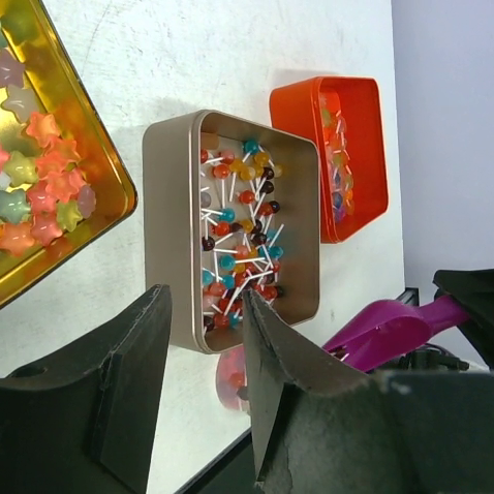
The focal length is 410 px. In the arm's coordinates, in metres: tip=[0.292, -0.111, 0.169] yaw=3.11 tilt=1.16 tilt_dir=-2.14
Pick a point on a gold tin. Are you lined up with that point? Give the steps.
Gold tin: at (172, 142)
Where the gripper would land if lowered vertically: (27, 279)
Gap right in the image ~ 0.090 m
Gap up in the image ~ 0.099 m
Image right, in the arm's axes = (cos(yaw), sin(yaw)) = (cos(3.11), sin(3.11)) = (-1.000, 0.032)
Image up, in the arm's axes = (-sin(yaw), cos(yaw)) = (-0.032, -1.000)
Move = gap right * image right + gap up * image up = 0.090 * (-1.000, 0.032) + 0.099 * (-0.032, -1.000) = (-0.093, -0.096) m
Goal = tip + move = (0.292, -0.111) + (-0.093, -0.096) = (0.199, -0.207) m
Length of the move = sqrt((-0.093)**2 + (-0.096)**2) = 0.134 m
Lined up (within 0.02 m)? 0.134 >= 0.02, so no
